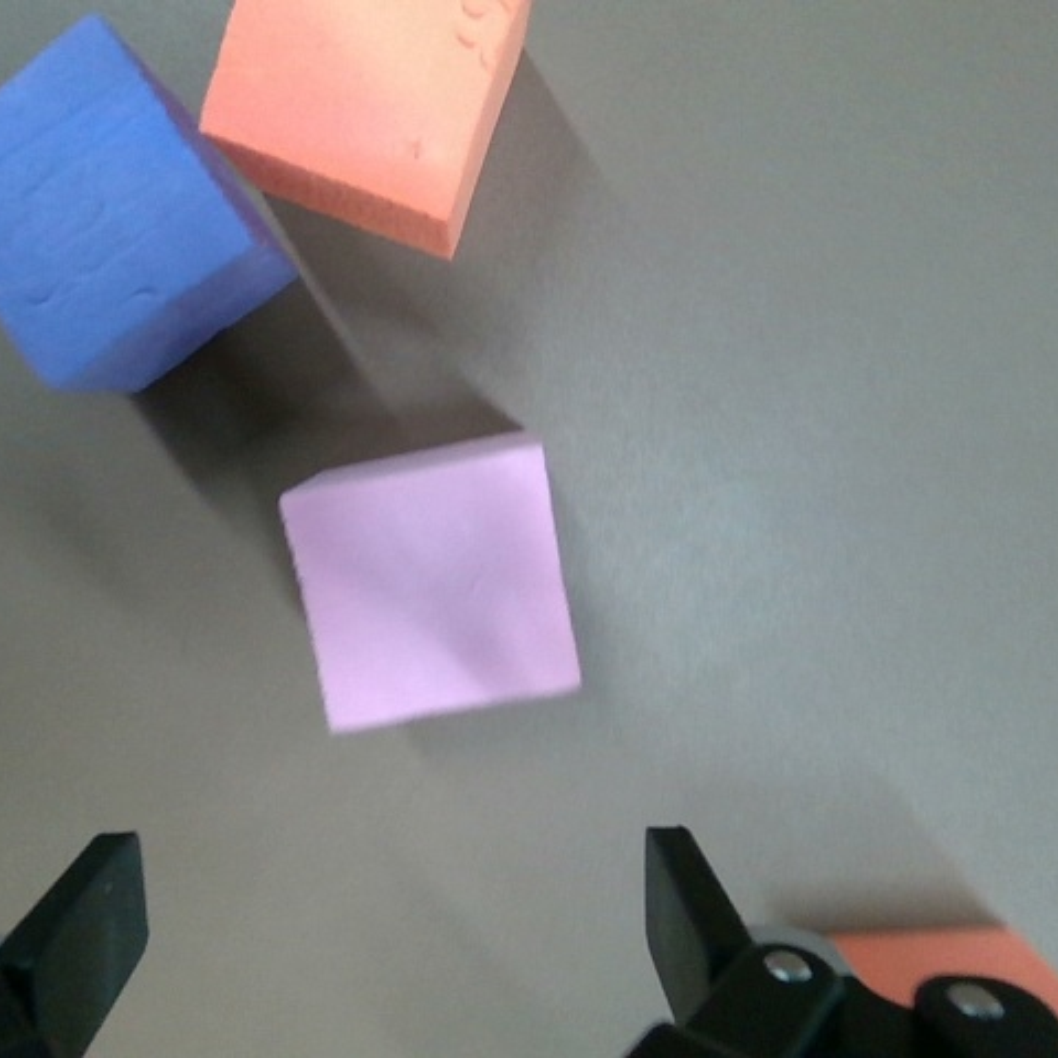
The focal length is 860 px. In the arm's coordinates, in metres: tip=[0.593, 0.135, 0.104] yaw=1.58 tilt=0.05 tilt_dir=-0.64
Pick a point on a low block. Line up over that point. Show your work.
Low block: at (426, 552)
Going straight down, the gripper lands at: (425, 670)
Offset right in the image ≈ 0.004 m
Offset up in the image ≈ 0.048 m
Image right, in the arm's axes = (cos(yaw), sin(yaw)) = (cos(1.58), sin(1.58)) = (-0.009, 1.000)
Image up, in the arm's axes = (-sin(yaw), cos(yaw)) = (-1.000, -0.009)
Move = offset right · image right + offset up · image up = 0.004 · (-0.009, 1.000) + 0.048 · (-1.000, -0.009) = (-0.048, 0.004) m
New position = tip + move = (0.593, 0.135) + (-0.048, 0.004) = (0.545, 0.139) m
Distance to move = √((-0.048)² + 0.004²) = 0.048 m
Lined up already (within 0.02 m)? 0.048 ≥ 0.02, so no
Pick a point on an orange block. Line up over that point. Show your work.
Orange block: at (355, 109)
Going straight down, the gripper lands at: (425, 670)
Offset right in the image ≈ -0.009 m
Offset up in the image ≈ 0.146 m
Image right, in the arm's axes = (cos(yaw), sin(yaw)) = (cos(1.58), sin(1.58)) = (-0.009, 1.000)
Image up, in the arm's axes = (-sin(yaw), cos(yaw)) = (-1.000, -0.009)
Move = offset right · image right + offset up · image up = -0.009 · (-0.009, 1.000) + 0.146 · (-1.000, -0.009) = (-0.146, -0.010) m
New position = tip + move = (0.593, 0.135) + (-0.146, -0.010) = (0.447, 0.125) m
Distance to move = √((-0.146)² + (-0.010)²) = 0.146 m
Lined up already (within 0.02 m)? 0.146 ≥ 0.02, so no
